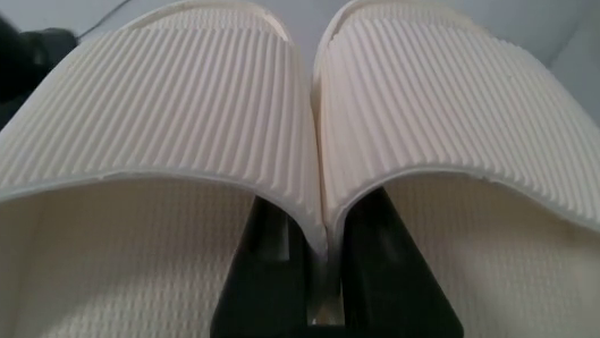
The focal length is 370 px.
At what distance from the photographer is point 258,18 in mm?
159

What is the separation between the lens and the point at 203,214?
0.122 meters

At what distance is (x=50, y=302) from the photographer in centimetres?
11.6

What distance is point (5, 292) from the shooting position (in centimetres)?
11.3
